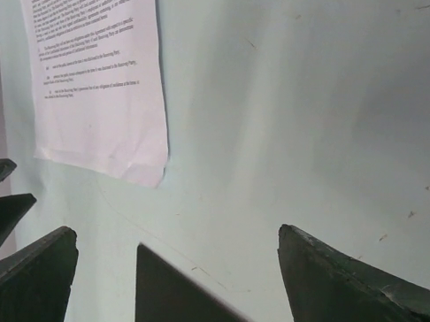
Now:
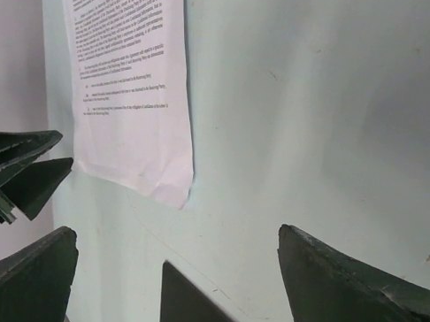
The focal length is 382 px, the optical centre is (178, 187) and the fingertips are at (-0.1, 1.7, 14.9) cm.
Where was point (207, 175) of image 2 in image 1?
[183, 152]
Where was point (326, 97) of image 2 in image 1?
[307, 64]
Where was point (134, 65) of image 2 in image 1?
[100, 42]
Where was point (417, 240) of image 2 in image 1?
[396, 200]
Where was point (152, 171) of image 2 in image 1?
[123, 151]
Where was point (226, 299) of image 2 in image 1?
[206, 276]
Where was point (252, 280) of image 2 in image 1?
[233, 254]
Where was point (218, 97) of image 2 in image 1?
[194, 70]
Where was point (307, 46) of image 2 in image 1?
[285, 11]
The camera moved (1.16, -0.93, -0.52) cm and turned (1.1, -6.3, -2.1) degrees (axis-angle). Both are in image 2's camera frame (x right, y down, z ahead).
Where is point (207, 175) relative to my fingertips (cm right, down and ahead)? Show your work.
Match in image 1: (183, 152)
Lens distortion: small
Without the rotation = (183, 152) rotated by (-1.1, 6.3, 2.1) degrees = (226, 160)
Disparity in x = 226 - 207 = 19 px
Pixels from centre = 226 - 178 = 48 px
Depth = (focal length * move right - pixels from centre * move ahead) / disparity = (382 * 1.16 - 48 * (-0.52)) / 19 = (443.12 - (-24.96)) / 19 = 468.08 / 19 = 24.6 cm
Right of the camera = (x - centre x) * depth / focal length = (207 - 178) * 24.6 / 382 = 1.9 cm
Down from the camera = (y - centre y) * depth / focal length = (175 - 187) * 24.6 / 382 = -0.8 cm
Offset = (right, down, depth) - fingertips = (1.9, -0.8, 24.6) - (-0.1, 1.7, 14.9) = (2.0, -2.5, 9.7) cm
Between the fingers? no
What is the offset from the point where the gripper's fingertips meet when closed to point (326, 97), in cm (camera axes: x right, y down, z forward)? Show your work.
Match in image 1: (307, 64)
Lens distortion: small
Without the rotation = (307, 64) rotated by (-1.1, 6.3, 2.1) degrees = (359, 72)
Disparity in x = 359 - 326 = 33 px
Pixels from centre = 359 - 178 = 181 px
Depth = (focal length * move right - pixels from centre * move ahead) / disparity = (382 * 1.16 - 181 * (-0.52)) / 33 = (443.12 - (-94.12)) / 33 = 537.24 / 33 = 16.3 cm
Right of the camera = (x - centre x) * depth / focal length = (326 - 178) * 16.3 / 382 = 6.3 cm
Down from the camera = (y - centre y) * depth / focal length = (97 - 187) * 16.3 / 382 = -3.8 cm
Offset = (right, down, depth) - fingertips = (6.3, -3.8, 16.3) - (-0.1, 1.7, 14.9) = (6.4, -5.5, 1.4) cm
Between the fingers? no
